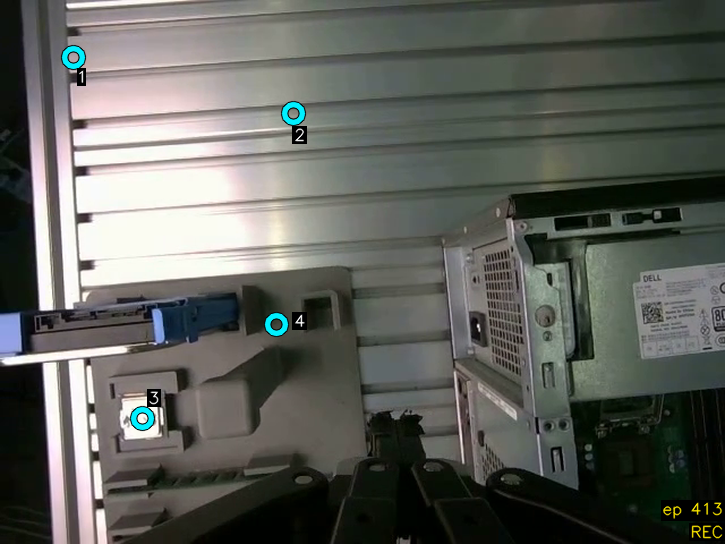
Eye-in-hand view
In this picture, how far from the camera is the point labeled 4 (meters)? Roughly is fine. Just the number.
0.36
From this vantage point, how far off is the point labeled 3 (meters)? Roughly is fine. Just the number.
0.35
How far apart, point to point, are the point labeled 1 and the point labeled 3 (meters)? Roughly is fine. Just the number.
0.30
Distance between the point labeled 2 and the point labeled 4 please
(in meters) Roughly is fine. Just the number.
0.18
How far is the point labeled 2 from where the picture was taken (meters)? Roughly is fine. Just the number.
0.37
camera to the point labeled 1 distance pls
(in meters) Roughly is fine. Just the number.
0.37
